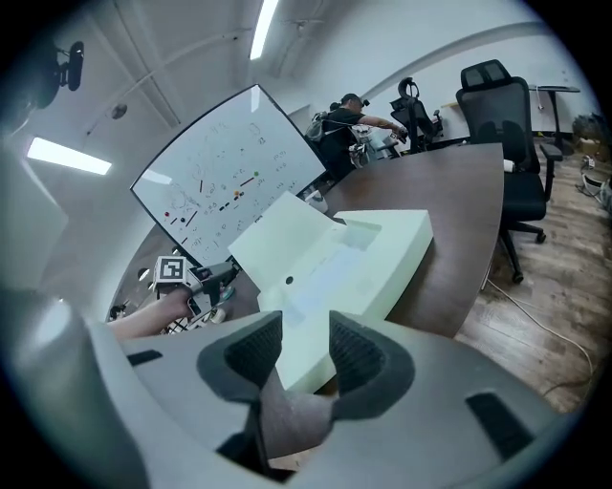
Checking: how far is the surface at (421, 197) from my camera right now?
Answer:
Roughly 29.1 cm.
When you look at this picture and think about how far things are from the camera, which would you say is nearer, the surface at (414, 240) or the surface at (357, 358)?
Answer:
The surface at (357, 358) is in front.
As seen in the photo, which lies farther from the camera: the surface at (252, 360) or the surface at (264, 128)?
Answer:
That's the surface at (264, 128).
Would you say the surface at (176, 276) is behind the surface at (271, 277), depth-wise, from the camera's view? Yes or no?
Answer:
no
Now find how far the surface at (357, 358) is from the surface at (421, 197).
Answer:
37.9 cm or so.
